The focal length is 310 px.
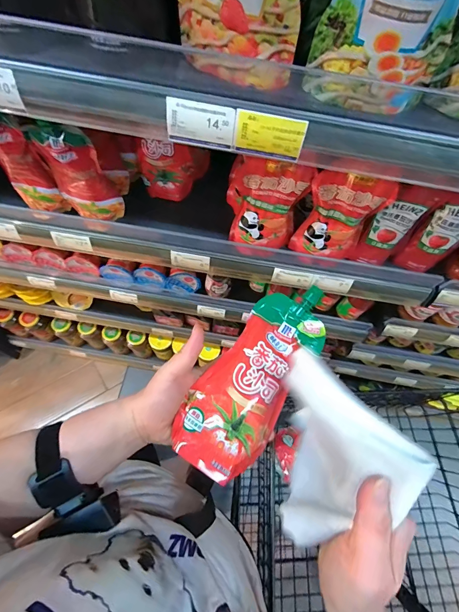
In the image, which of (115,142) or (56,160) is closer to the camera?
(56,160)

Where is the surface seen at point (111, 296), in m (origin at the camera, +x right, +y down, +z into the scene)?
(-0.286, -0.024, 0.762)

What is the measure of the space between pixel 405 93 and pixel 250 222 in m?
0.227

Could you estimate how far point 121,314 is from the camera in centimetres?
106.0

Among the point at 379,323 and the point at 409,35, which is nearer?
the point at 409,35

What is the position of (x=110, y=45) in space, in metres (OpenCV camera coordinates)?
(-0.105, -0.229, 0.276)

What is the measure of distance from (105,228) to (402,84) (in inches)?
17.09

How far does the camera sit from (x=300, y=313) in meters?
0.339

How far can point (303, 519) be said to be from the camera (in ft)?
0.828

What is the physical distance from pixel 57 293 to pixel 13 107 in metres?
0.737

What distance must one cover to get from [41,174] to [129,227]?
5.48 inches

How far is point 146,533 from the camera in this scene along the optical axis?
31.8 centimetres

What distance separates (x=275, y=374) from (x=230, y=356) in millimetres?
50

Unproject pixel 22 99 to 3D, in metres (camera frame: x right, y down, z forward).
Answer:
(-0.204, -0.203, 0.308)

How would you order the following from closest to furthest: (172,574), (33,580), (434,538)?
(33,580), (172,574), (434,538)

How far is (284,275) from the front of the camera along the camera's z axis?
528 millimetres

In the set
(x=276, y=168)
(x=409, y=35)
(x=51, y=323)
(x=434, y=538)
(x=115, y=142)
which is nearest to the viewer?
(x=409, y=35)

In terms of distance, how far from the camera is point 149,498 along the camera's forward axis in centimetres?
41.7

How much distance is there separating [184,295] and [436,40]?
0.596m

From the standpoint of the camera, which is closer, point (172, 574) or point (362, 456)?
point (362, 456)

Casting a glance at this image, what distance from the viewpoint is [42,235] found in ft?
1.800

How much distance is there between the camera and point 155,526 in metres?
0.353

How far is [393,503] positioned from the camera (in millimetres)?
206
